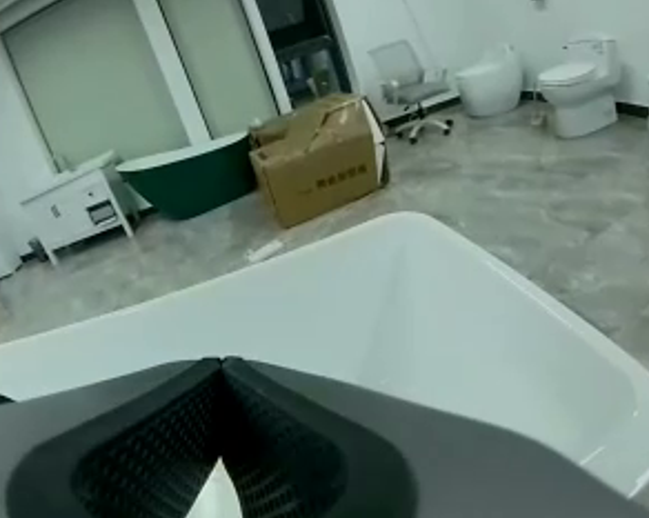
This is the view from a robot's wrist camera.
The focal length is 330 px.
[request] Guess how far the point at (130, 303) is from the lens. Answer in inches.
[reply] 74.8 inches
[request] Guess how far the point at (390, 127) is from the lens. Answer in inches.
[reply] 137.6 inches
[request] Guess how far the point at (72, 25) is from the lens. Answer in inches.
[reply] 88.9 inches
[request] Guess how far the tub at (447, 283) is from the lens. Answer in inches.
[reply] 28.7 inches
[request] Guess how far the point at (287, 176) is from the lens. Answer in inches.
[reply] 80.4 inches
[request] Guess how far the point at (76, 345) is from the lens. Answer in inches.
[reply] 29.6 inches
